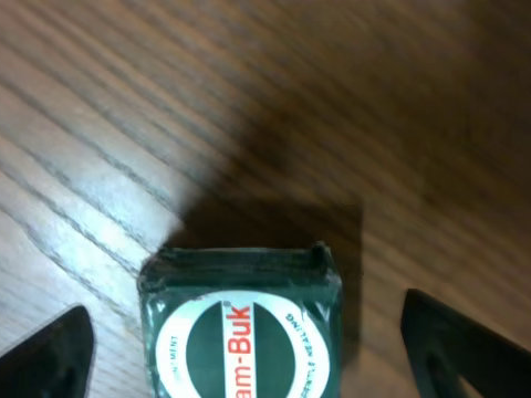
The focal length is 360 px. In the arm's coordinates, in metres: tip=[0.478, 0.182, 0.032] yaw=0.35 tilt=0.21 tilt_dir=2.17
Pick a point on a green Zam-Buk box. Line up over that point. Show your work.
Green Zam-Buk box: pixel (241, 304)
Spot straight below the gripper: (238, 304)
Error right in the picture ≈ 0.000 m
Error up in the picture ≈ 0.000 m
Picture right, in the arm's axes = (cos(yaw), sin(yaw)) = (cos(0.35), sin(0.35)) = (0.939, 0.343)
Picture up, in the arm's axes = (-sin(yaw), cos(yaw)) = (-0.343, 0.939)
Move = error right × picture right + error up × picture up = 0.000 × (0.939, 0.343) + 0.000 × (-0.343, 0.939) = (0.000, 0.000) m
Target = tip + move = (0.478, 0.182) + (0.000, 0.000) = (0.478, 0.182) m
Length of the move = √(0.000² + 0.000²) = 0.000 m
Lined up before moving (within 0.02 m)? 0.000 < 0.02, so yes
